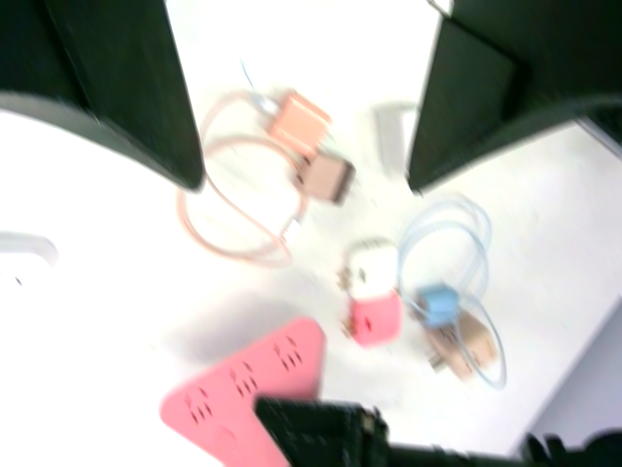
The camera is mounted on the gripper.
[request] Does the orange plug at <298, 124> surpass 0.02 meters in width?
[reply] Yes.
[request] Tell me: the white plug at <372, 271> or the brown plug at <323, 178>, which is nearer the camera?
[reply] brown plug
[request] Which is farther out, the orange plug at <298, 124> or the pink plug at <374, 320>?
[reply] pink plug
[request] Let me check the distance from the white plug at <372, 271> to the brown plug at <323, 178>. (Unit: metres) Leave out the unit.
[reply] 0.127
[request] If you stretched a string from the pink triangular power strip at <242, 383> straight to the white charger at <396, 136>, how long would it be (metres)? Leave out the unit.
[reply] 0.269
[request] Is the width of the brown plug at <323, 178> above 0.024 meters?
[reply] Yes.
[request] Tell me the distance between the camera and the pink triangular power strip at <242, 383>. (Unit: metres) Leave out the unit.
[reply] 0.304
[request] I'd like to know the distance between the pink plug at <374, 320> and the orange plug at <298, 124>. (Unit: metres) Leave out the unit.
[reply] 0.242
